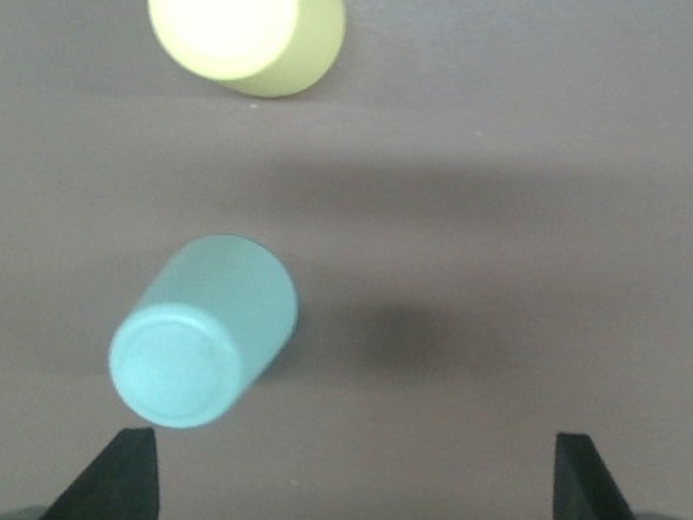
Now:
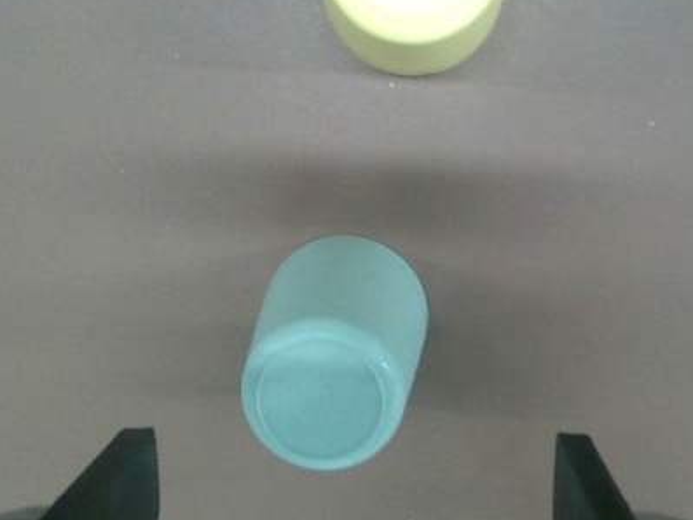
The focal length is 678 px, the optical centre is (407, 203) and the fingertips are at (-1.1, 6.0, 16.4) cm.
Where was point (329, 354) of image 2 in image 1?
[176, 332]
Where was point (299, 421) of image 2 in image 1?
[155, 388]
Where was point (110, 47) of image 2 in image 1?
[14, 78]
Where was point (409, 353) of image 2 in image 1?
[263, 333]
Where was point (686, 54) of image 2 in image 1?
[505, 74]
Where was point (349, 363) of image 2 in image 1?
[193, 340]
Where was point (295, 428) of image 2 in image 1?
[153, 394]
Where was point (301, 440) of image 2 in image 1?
[158, 404]
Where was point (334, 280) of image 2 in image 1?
[197, 272]
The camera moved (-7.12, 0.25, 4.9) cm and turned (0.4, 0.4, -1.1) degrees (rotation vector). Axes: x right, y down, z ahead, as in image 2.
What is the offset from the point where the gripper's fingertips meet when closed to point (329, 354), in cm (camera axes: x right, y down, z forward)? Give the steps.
Same point in image 1: (176, 332)
Lens distortion: small
With the camera's turn undone = (176, 332) rotated by (-0.4, -0.4, 1.1) degrees = (168, 333)
Disparity in x = 168 − 329 = -161 px
Pixels from centre = 168 − 407 = -239 px
Depth = (focal length × move right − pixels from centre × move ahead) ÷ disparity = (678 × (-7.12) − (-239) × 4.9) ÷ (-161) = (-4827.36 − (-1171.1)) ÷ (-161) = -3656.26 ÷ (-161) = 22.7 cm
Right of the camera = (x − centre x) × depth ÷ focal length = (329 − 407) × 22.7 ÷ 678 = -2.6 cm
Down from the camera = (y − centre y) × depth ÷ focal length = (354 − 203) × 22.7 ÷ 678 = 5.1 cm
Offset = (right, down, depth) − fingertips = (-2.6, 5.1, 22.7) − (-1.1, 6.0, 16.4) = (-1.5, -0.9, 6.3) cm
Between the fingers? no
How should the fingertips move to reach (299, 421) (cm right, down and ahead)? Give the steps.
Same point in image 1: (155, 388)
Lens distortion: small
With the camera's turn undone = (155, 388) rotated by (-0.4, -0.4, 1.1) degrees = (146, 389)
Disparity in x = 146 − 299 = -153 px
Pixels from centre = 146 − 407 = -261 px
Depth = (focal length × move right − pixels from centre × move ahead) ÷ disparity = (678 × (-7.12) − (-261) × 4.9) ÷ (-153) = (-4827.36 − (-1278.9)) ÷ (-153) = -3548.46 ÷ (-153) = 23.2 cm
Right of the camera = (x − centre x) × depth ÷ focal length = (299 − 407) × 23.2 ÷ 678 = -3.7 cm
Down from the camera = (y − centre y) × depth ÷ focal length = (421 − 203) × 23.2 ÷ 678 = 7.5 cm
Offset = (right, down, depth) − fingertips = (-3.7, 7.5, 23.2) − (-1.1, 6.0, 16.4) = (-2.6, 1.5, 6.8) cm
Between the fingers? no
